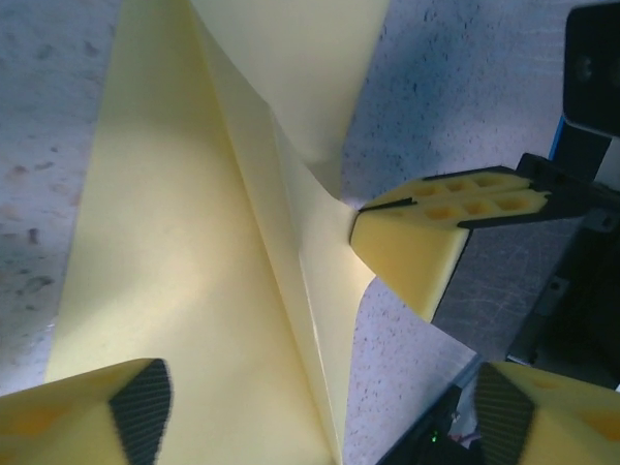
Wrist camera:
(1) What's the depth of the surface at 126,283 in this frame in meters? Answer in JSON.
Solution: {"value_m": 0.111}
(2) Is the surface at 44,332 less than 0.2 m out from the lens? Answer in JSON.
Solution: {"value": true}
(3) Estimate how far from the lens the surface at 516,23 is. Give it in meters. Answer in JSON.
Solution: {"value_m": 0.277}
(4) In this picture, how far from the camera is the surface at 156,52 in meters? Answer in JSON.
Solution: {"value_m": 0.098}
(5) Give the depth of the surface at 152,284 relative to the camera. Give it in meters. Answer in JSON.
Solution: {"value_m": 0.118}
